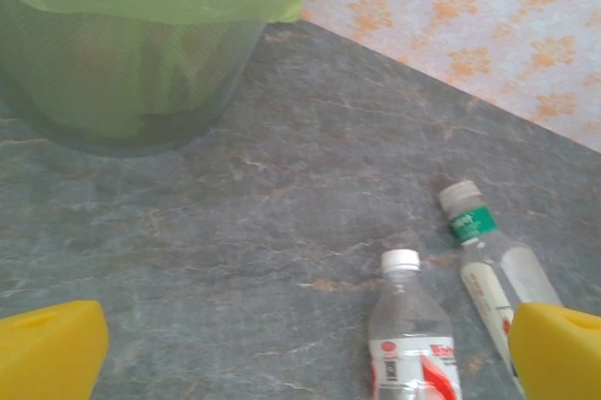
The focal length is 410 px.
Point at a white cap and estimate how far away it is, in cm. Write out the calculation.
Pixel: (395, 259)
Edges: (381, 261), (418, 259)
Size in pixels = sqrt((418 - 381)**2 + (261 - 259)**2) = 37 px
Actual size ~ 3.2 cm
Depth = focal length * actual size / size in pixels = 410 * 3.2 / 37 = 35.5 cm
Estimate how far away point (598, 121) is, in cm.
55.7
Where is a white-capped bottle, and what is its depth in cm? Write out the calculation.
Pixel: (412, 344)
Edges: (370, 337), (451, 331)
Size in pixels = sqrt((451 - 370)**2 + (337 - 331)**2) = 81 px
Actual size ~ 6.3 cm
Depth = focal length * actual size / size in pixels = 410 * 6.3 / 81 = 31.9 cm
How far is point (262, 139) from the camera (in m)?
0.404
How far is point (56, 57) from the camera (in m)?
0.221
